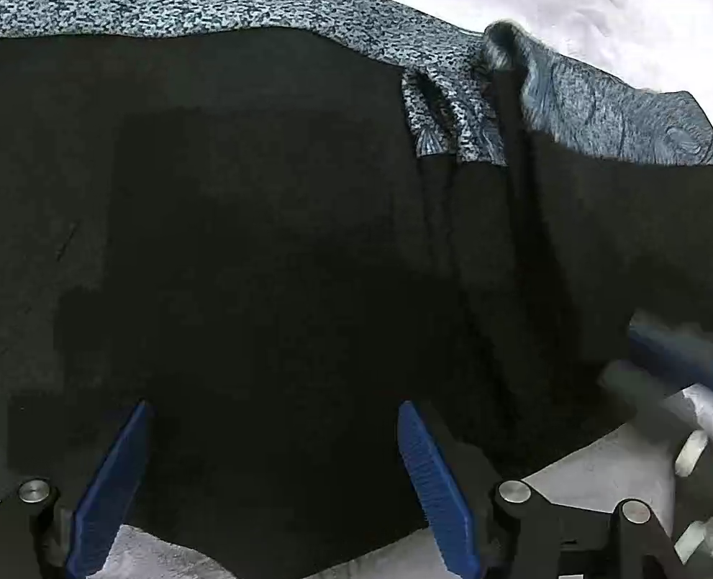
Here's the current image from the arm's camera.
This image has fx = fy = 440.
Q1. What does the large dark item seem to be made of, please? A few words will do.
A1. Soft black fabric

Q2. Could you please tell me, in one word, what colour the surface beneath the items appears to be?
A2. White

Q3. What depth does the camera see the spot near (x=201, y=242) at? Use cm.
A3. ~12.7 cm

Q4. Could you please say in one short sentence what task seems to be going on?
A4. A robot seems to be handling or folding a piece of cloth.

